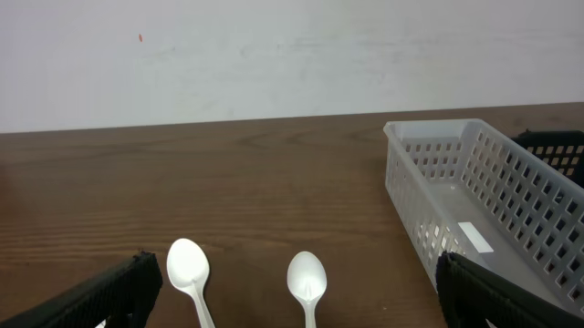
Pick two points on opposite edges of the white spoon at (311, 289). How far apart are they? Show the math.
Physical span ≈ 3.2 cm
Opposite edges: (289, 289), (324, 289)
Span in the image = 324 - 289 = 35 px
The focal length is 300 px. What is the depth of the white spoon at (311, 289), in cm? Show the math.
Distance from the camera = focal length · physical span / span in the image = 300 · 3.2 / 35 = 27.4 cm
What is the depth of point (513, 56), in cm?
58.3
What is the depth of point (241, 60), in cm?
54.3
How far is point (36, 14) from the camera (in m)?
0.485
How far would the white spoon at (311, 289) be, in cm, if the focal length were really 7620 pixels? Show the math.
Distance from the camera = focal length · physical span / span in the image = 7620 · 3.2 / 35 = 696.7 cm
